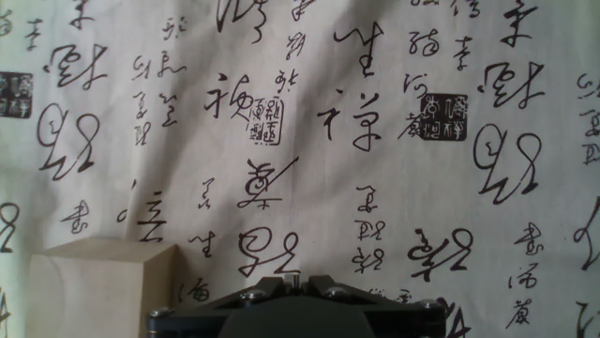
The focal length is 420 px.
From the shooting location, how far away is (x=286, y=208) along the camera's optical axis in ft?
0.937

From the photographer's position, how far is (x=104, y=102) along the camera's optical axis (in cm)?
29.1

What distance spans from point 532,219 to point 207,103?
0.754 feet

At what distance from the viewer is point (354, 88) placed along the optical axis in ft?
0.942

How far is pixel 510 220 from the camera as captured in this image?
0.281 metres

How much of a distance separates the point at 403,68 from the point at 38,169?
0.258 m

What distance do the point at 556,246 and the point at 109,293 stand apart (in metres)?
0.276

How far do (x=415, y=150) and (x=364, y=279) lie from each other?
0.093 m

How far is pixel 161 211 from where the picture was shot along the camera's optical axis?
28.8 cm

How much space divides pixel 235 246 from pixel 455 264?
0.482ft

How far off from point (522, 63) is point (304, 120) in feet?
0.495

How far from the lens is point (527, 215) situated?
281 mm

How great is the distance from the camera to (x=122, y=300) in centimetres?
22.9

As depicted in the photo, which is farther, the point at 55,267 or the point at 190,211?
the point at 190,211

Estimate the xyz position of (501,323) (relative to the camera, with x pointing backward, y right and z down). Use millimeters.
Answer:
(-280, 130, 104)

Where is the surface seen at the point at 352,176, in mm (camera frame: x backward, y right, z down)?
(-286, 34, 8)

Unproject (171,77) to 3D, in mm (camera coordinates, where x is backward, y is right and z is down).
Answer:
(-289, -90, -60)

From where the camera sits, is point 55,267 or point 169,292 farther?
point 169,292

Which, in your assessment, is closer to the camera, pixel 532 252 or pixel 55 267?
pixel 55 267

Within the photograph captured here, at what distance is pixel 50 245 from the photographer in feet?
0.945

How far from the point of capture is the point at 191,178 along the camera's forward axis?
28.8 cm
